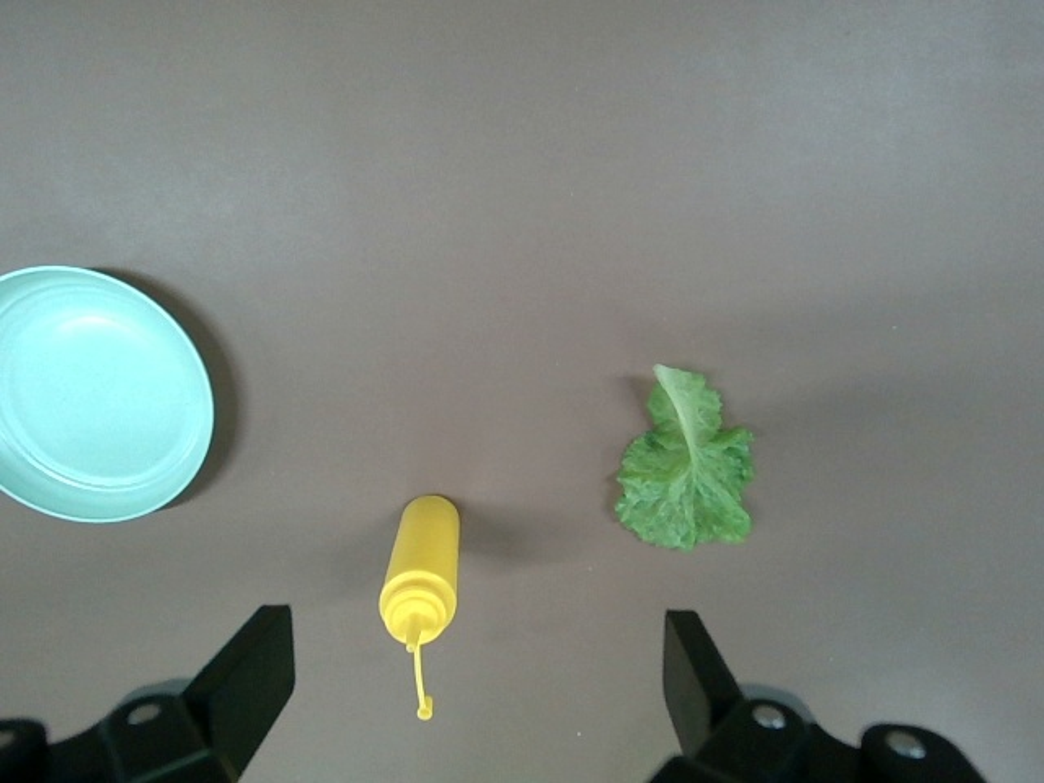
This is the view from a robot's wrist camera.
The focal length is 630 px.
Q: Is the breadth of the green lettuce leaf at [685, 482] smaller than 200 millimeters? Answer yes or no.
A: Yes
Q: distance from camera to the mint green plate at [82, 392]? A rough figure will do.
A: 486 millimeters or so.
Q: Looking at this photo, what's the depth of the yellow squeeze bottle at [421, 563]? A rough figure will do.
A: The depth is 404 millimeters.
